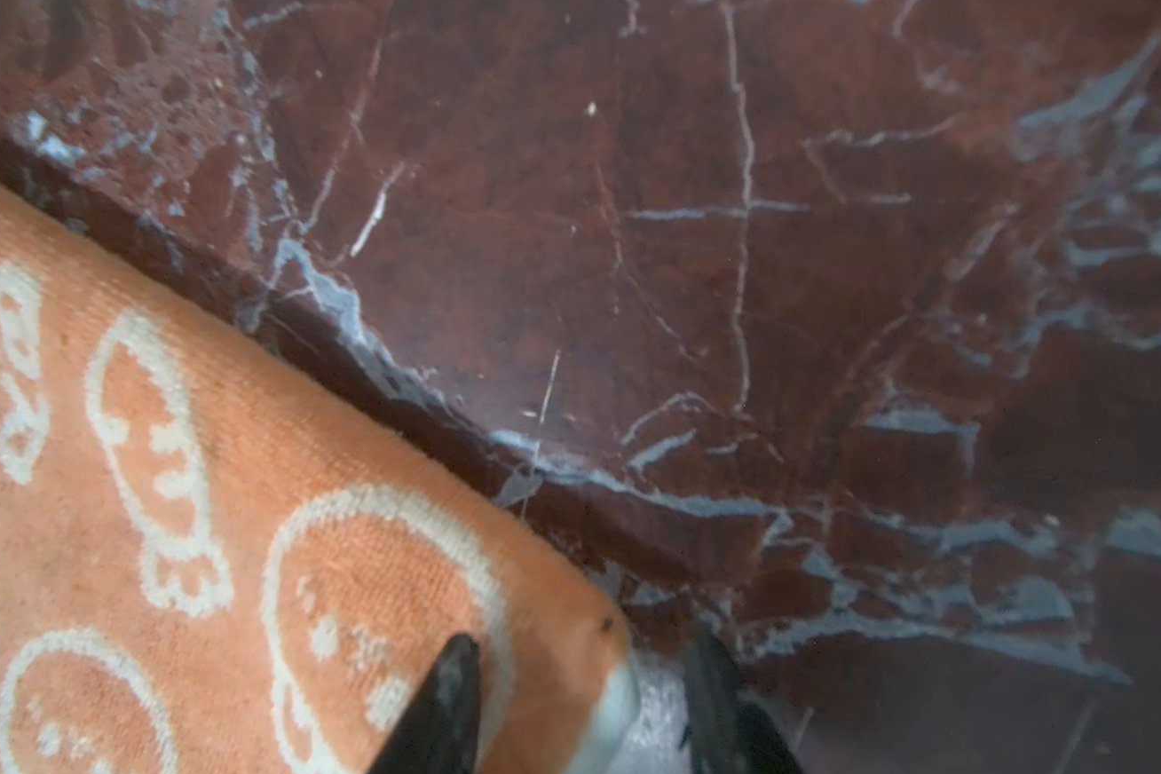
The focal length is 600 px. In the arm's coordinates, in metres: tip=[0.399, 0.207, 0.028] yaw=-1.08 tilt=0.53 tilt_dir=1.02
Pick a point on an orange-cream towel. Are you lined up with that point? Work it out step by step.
Orange-cream towel: at (114, 580)
Where the gripper would land: (568, 662)
Error right in the image ≈ -0.106 m
Error up in the image ≈ -0.002 m
Image right, in the arm's axes = (cos(yaw), sin(yaw)) = (cos(-1.08), sin(-1.08)) = (0.471, -0.882)
Image up, in the arm's axes = (-sin(yaw), cos(yaw)) = (0.882, 0.471)
Move = error right · image right + error up · image up = -0.106 · (0.471, -0.882) + (-0.002) · (0.882, 0.471) = (-0.052, 0.093) m
Target = tip + move = (0.399, 0.207) + (-0.052, 0.093) = (0.347, 0.300) m
Distance to move = √((-0.052)² + 0.093²) = 0.107 m
Lined up (within 0.02 m)? 0.107 ≥ 0.02, so no
